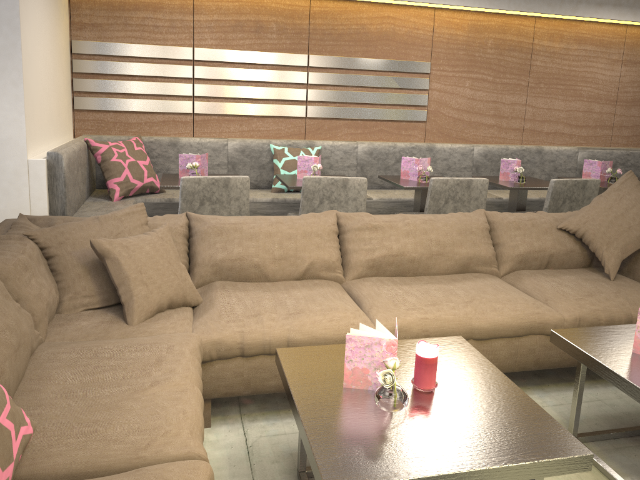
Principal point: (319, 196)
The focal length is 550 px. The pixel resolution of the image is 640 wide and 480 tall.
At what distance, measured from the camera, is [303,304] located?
2197mm

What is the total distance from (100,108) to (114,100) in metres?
0.12

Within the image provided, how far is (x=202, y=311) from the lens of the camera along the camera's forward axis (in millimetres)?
2132

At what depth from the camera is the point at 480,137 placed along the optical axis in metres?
4.96

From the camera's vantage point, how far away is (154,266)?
2.05 meters

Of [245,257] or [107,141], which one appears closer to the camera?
[245,257]

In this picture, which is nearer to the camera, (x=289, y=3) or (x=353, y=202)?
(x=353, y=202)

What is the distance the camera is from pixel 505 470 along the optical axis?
1255 millimetres

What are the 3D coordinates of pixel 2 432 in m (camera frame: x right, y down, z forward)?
(-0.65, 0.48, 1.13)

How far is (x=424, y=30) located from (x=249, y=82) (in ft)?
5.05

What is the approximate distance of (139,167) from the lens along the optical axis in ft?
12.7

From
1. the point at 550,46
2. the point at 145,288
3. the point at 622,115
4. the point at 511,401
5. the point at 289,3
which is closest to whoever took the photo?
the point at 511,401

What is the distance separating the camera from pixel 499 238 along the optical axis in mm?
2761

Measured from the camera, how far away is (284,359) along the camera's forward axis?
1.71 metres

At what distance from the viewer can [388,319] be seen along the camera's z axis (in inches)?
82.8

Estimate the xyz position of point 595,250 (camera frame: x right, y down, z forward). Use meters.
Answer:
(1.34, 0.26, 2.70)

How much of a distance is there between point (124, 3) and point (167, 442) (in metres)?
3.58

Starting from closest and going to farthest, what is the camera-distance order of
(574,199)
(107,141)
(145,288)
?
1. (145,288)
2. (574,199)
3. (107,141)

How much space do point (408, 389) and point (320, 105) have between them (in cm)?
328

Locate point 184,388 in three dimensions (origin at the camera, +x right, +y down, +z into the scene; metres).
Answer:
(-0.39, 0.55, 1.57)

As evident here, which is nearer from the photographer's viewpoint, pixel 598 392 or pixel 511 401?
pixel 511 401

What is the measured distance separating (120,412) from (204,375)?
21.6 inches

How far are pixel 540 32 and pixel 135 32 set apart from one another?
3.43 m
